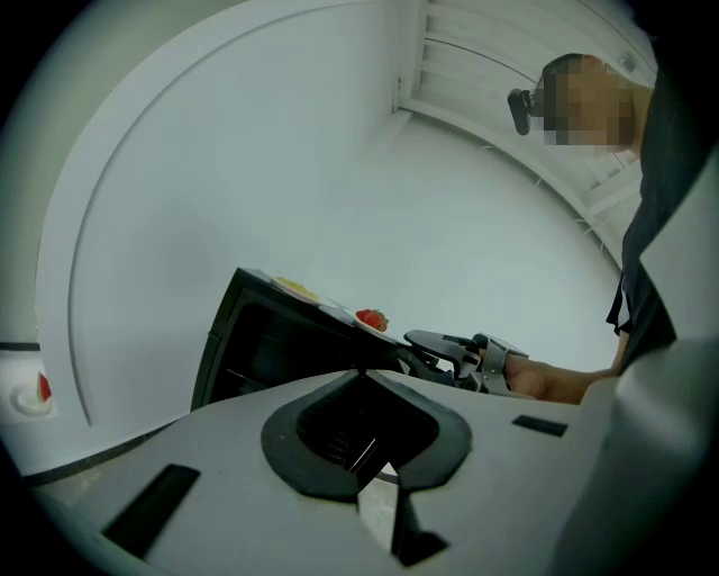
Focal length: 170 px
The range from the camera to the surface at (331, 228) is 40 inches.
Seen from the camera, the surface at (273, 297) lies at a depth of 9 inches.
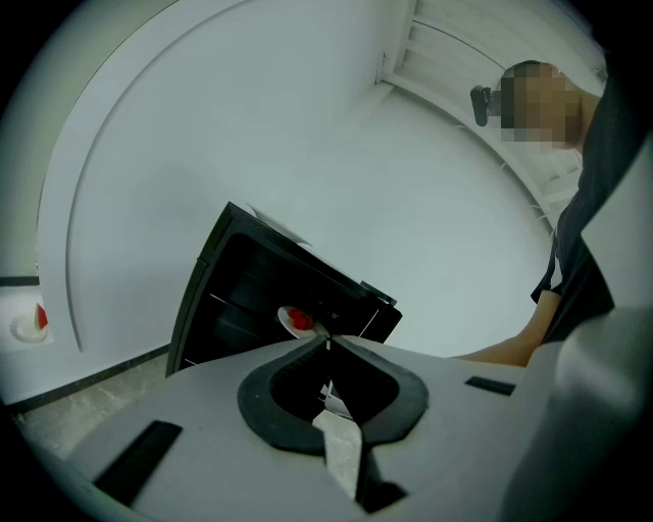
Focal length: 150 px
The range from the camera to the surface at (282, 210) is 38 inches.
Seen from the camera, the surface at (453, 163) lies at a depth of 36 inches.
